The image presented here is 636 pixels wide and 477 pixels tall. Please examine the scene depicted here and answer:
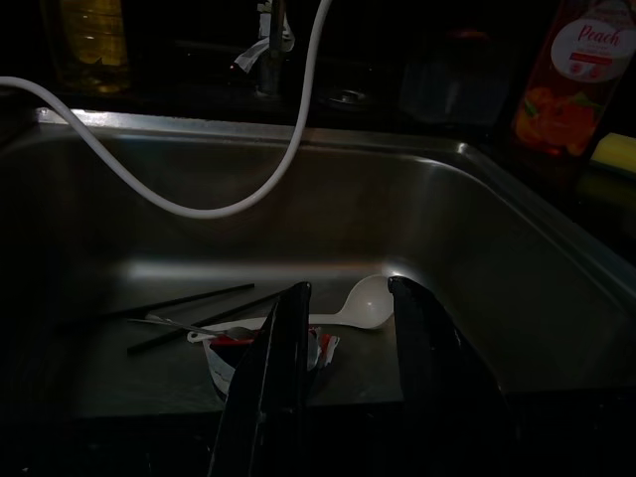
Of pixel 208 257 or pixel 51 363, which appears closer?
pixel 51 363

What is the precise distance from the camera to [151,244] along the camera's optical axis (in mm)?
508

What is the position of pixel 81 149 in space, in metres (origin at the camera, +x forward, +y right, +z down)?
(0.420, -0.245, -0.087)

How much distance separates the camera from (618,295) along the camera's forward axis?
0.312 metres

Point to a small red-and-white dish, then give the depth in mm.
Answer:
[233, 349], 375 mm

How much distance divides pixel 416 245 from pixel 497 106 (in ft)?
0.697

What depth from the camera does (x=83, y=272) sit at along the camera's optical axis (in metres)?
0.469

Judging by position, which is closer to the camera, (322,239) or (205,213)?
(205,213)

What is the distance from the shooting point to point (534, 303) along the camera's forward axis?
14.90 inches

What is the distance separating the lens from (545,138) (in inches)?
18.10

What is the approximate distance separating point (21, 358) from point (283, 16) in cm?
42.2

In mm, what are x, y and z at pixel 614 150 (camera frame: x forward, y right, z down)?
(437, 328, -90)

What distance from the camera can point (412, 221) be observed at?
1.744 feet

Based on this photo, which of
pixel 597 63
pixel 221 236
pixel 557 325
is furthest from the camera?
pixel 221 236

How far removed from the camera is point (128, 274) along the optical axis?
50.2 centimetres

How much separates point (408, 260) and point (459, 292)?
94 mm

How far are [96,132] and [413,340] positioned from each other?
44.8 cm

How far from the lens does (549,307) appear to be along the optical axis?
364 millimetres
